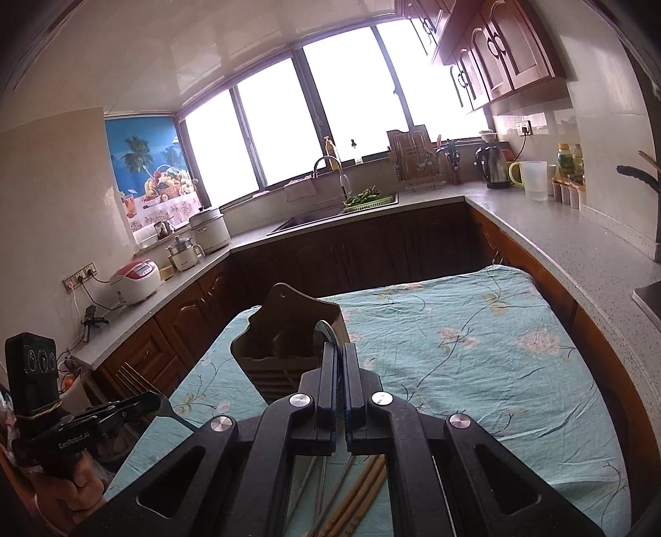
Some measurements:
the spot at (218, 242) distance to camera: 164.7 cm
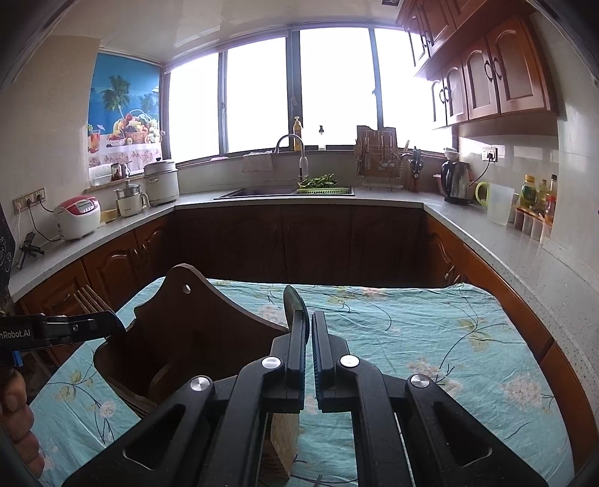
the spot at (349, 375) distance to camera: 7.2 cm
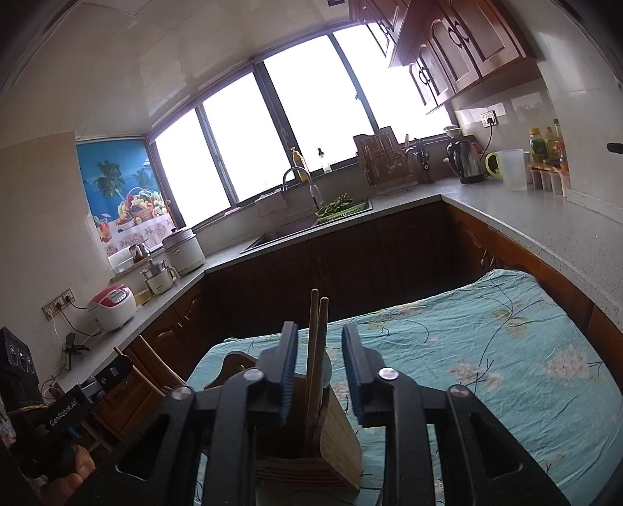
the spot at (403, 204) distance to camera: 105.7 cm
